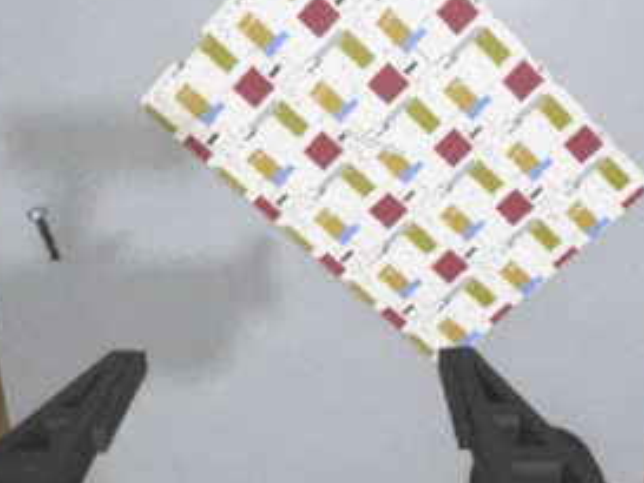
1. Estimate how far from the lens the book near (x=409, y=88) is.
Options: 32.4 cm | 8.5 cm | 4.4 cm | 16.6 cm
32.4 cm
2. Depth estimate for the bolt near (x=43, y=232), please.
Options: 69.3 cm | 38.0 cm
38.0 cm
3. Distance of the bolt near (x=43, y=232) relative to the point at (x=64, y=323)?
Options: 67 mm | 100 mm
67 mm
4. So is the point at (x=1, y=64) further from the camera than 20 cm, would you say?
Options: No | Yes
Yes
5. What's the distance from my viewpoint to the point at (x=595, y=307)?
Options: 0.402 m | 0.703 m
0.402 m
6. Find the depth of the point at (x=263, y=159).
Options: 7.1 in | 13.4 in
13.4 in
